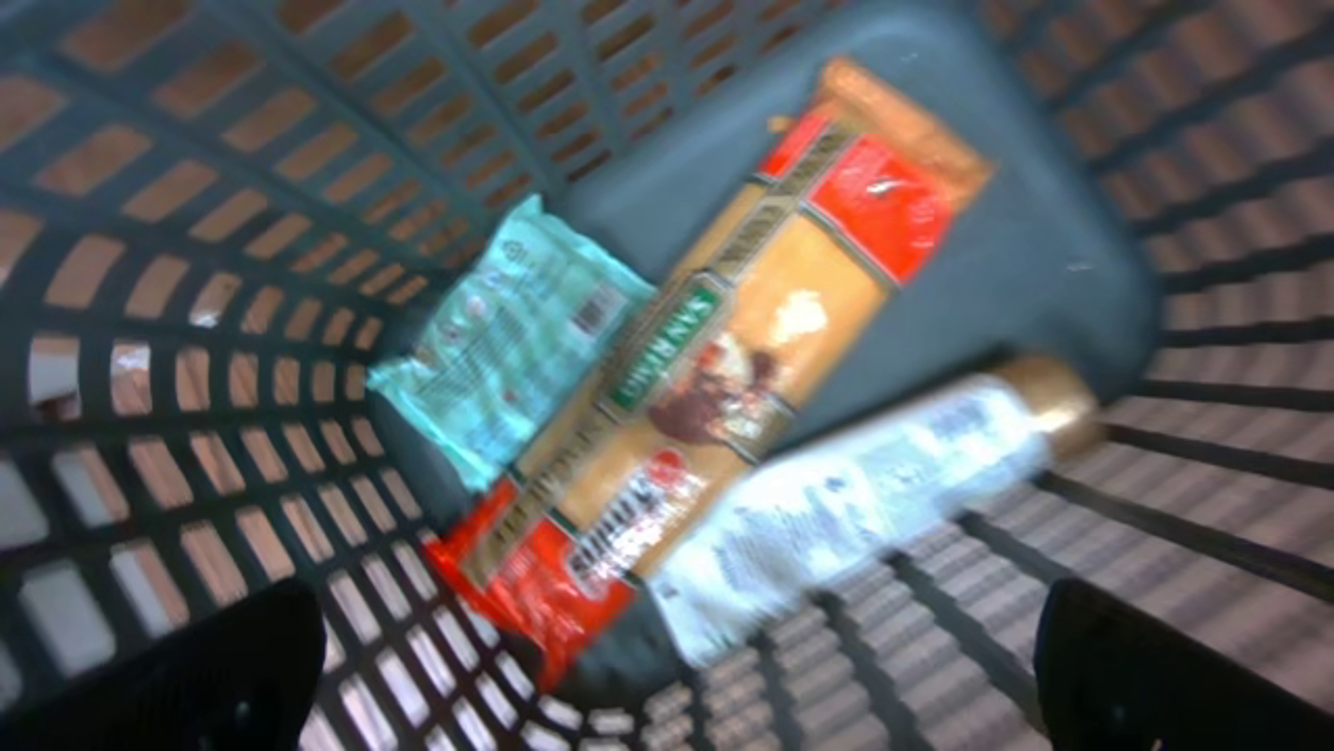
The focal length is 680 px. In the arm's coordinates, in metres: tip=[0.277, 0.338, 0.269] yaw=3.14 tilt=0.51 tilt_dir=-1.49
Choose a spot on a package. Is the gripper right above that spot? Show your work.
Package: at (826, 232)
Going straight down, the gripper lands at: (689, 476)
Gap right in the picture ≈ 0.063 m
Gap up in the picture ≈ 0.112 m
Picture right, in the arm's axes = (cos(yaw), sin(yaw)) = (cos(3.14), sin(3.14)) = (-1.000, 0.002)
Picture up, in the arm's axes = (-sin(yaw), cos(yaw)) = (-0.002, -1.000)
Move = gap right × picture right + gap up × picture up = 0.063 × (-1.000, 0.002) + 0.112 × (-0.002, -1.000) = (-0.063, -0.112) m
New position = tip + move = (0.277, 0.338) + (-0.063, -0.112) = (0.214, 0.226) m
Length of the move = √((-0.063)² + (-0.112)²) = 0.129 m
Lined up (within 0.02 m)? 0.129 ≥ 0.02, so no
